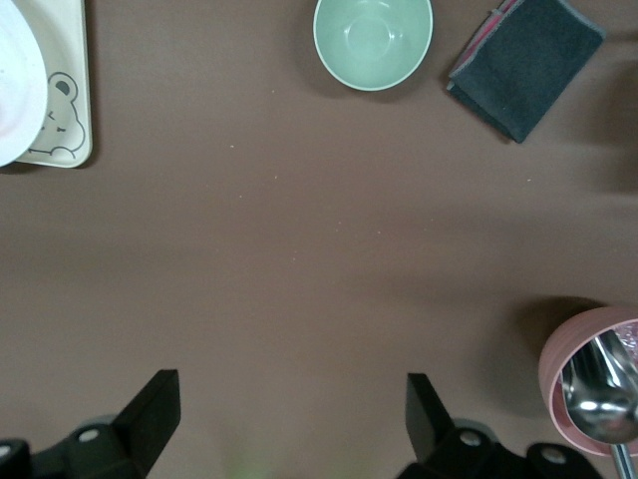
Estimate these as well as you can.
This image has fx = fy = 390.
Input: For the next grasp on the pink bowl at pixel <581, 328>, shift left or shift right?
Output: right
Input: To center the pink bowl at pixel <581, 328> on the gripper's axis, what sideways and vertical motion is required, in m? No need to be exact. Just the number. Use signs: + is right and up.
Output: [0.33, -0.08]
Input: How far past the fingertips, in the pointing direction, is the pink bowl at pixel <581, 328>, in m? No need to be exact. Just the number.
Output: 0.29
